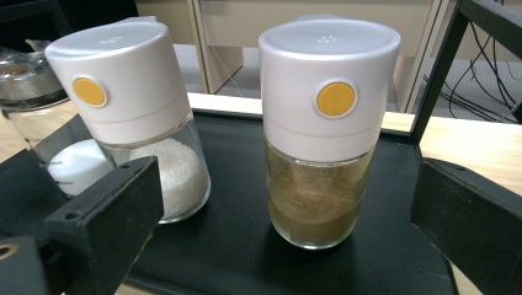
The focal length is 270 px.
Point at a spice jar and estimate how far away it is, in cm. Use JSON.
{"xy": [329, 54], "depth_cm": 9.7}
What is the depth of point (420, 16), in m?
1.201
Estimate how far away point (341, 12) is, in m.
1.274
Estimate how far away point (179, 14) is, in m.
1.478
